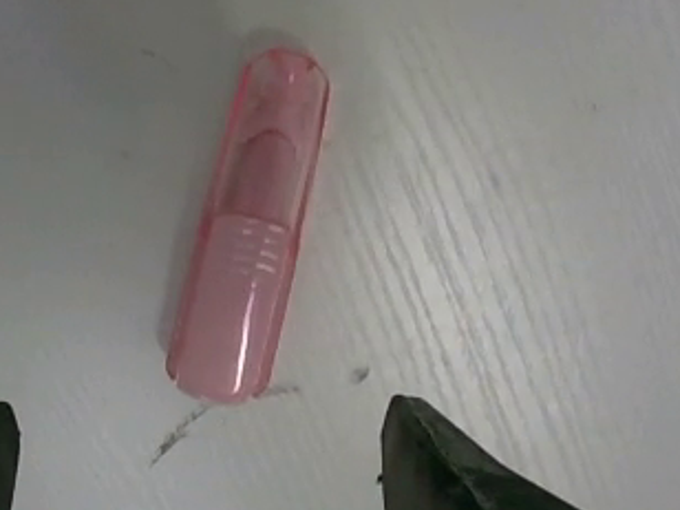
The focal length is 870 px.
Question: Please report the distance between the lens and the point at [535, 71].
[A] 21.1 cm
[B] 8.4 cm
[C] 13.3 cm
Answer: [A] 21.1 cm

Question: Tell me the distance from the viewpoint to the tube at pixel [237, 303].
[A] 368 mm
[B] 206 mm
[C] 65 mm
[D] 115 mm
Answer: [B] 206 mm

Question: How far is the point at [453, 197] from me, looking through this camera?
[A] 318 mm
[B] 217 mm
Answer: [B] 217 mm

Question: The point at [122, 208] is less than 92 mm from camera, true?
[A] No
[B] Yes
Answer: [A] No

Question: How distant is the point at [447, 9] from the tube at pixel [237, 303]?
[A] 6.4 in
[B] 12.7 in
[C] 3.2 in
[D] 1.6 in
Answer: [C] 3.2 in

